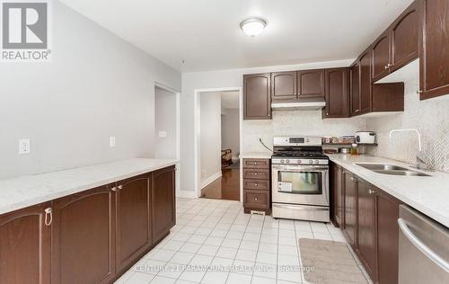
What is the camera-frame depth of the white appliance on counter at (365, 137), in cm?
307.4
